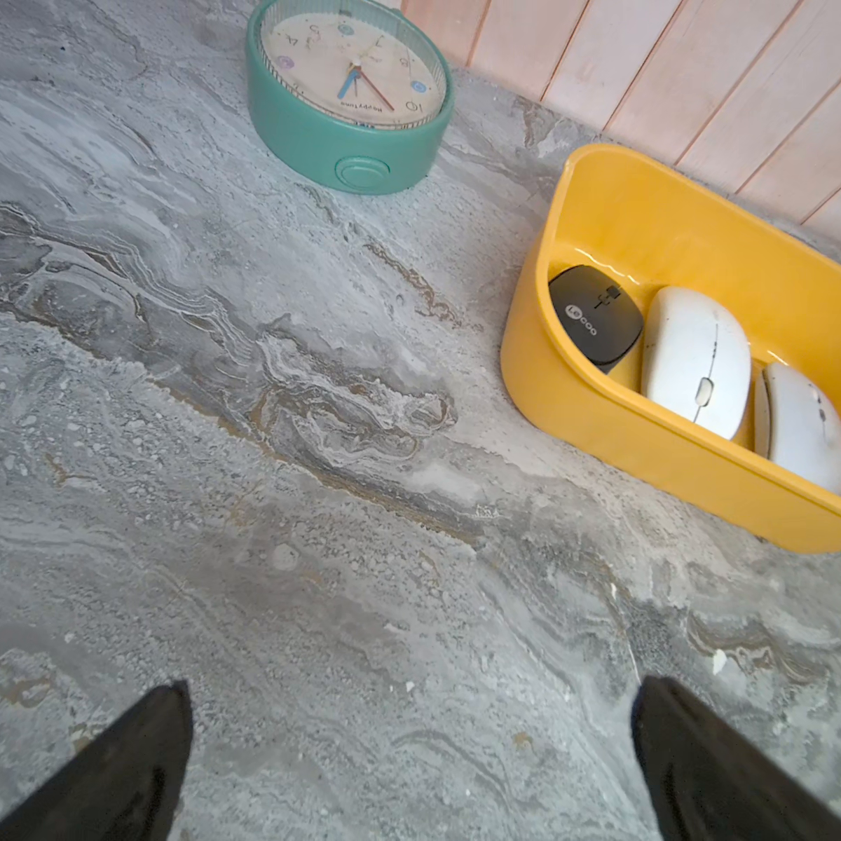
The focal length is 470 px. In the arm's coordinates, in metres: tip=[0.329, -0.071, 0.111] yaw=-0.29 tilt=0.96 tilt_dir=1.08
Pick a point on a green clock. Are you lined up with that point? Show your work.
Green clock: pixel (347, 74)
Going straight down, the gripper lands at: (341, 689)
Gap right in the picture ≈ -0.021 m
Gap up in the picture ≈ 0.302 m
Picture right, in the arm's axes = (cos(yaw), sin(yaw)) = (cos(-0.29), sin(-0.29)) = (0.958, -0.286)
Picture up, in the arm's axes = (-sin(yaw), cos(yaw)) = (0.286, 0.958)
Move = gap right × picture right + gap up × picture up = -0.021 × (0.958, -0.286) + 0.302 × (0.286, 0.958) = (0.066, 0.295) m
Goal = tip + move = (0.329, -0.071) + (0.066, 0.295) = (0.395, 0.224) m
Distance to move = √(0.066² + 0.295²) = 0.302 m
Lined up (within 0.02 m)? 0.302 ≥ 0.02, so no
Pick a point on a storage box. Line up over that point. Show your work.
Storage box: pixel (632, 220)
Going straight down, the gripper lands at: (341, 689)
Gap right in the picture ≈ 0.155 m
Gap up in the picture ≈ 0.236 m
Picture right, in the arm's axes = (cos(yaw), sin(yaw)) = (cos(-0.29), sin(-0.29)) = (0.958, -0.286)
Picture up, in the arm's axes = (-sin(yaw), cos(yaw)) = (0.286, 0.958)
Move = gap right × picture right + gap up × picture up = 0.155 × (0.958, -0.286) + 0.236 × (0.286, 0.958) = (0.216, 0.182) m
Goal = tip + move = (0.329, -0.071) + (0.216, 0.182) = (0.545, 0.111) m
Distance to move = √(0.216² + 0.182²) = 0.282 m
Already lined up (within 0.02 m)? 0.282 ≥ 0.02, so no
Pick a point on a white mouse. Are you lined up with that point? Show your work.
White mouse: pixel (698, 354)
Going straight down, the gripper lands at: (341, 689)
Gap right in the picture ≈ 0.176 m
Gap up in the picture ≈ 0.148 m
Picture right, in the arm's axes = (cos(yaw), sin(yaw)) = (cos(-0.29), sin(-0.29)) = (0.958, -0.286)
Picture up, in the arm's axes = (-sin(yaw), cos(yaw)) = (0.286, 0.958)
Move = gap right × picture right + gap up × picture up = 0.176 × (0.958, -0.286) + 0.148 × (0.286, 0.958) = (0.211, 0.091) m
Goal = tip + move = (0.329, -0.071) + (0.211, 0.091) = (0.540, 0.020) m
Distance to move = √(0.211² + 0.091²) = 0.230 m
Lined up (within 0.02 m)? 0.230 ≥ 0.02, so no
